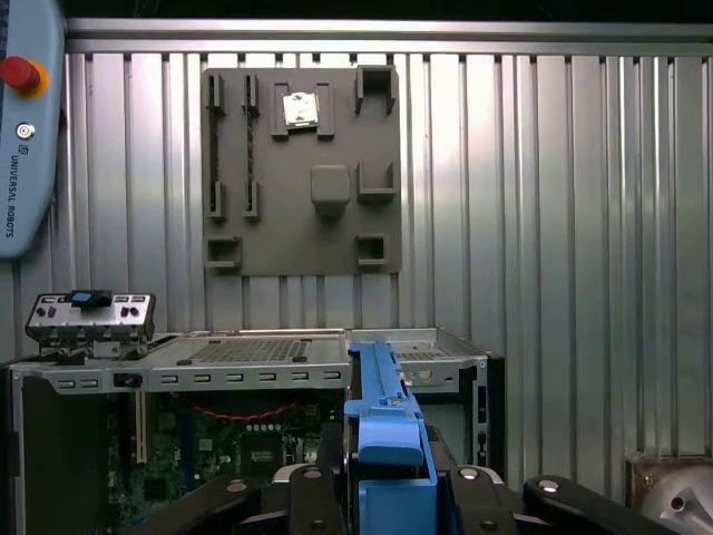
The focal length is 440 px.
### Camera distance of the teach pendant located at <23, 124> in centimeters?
Looks like 42.2 cm.

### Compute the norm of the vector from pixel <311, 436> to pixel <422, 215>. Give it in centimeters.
About 26.2 cm, straight-line.

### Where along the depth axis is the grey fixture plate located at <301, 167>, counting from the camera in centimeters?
Estimated at 46.3 cm.

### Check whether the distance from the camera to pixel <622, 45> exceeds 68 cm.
no

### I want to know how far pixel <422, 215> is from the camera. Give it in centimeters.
Roughly 48.0 cm.

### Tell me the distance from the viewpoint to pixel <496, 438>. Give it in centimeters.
Pixel <496, 438> sits about 31.1 cm away.

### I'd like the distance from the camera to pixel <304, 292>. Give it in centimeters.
Roughly 47.2 cm from the viewpoint.

